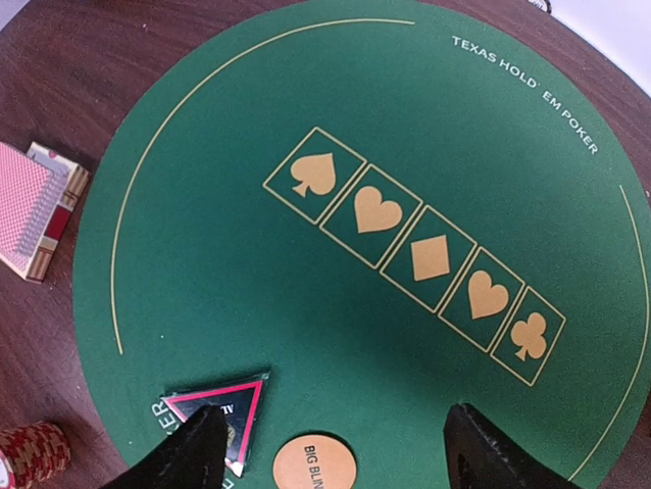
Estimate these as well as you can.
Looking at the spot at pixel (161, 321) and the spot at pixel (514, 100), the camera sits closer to the spot at pixel (161, 321).
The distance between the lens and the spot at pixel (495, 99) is 9 inches.
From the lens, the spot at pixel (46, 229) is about 7 inches away.
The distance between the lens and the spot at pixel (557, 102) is 10 inches.
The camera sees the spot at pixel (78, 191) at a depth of 8 inches.
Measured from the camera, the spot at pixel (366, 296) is 8 inches away.
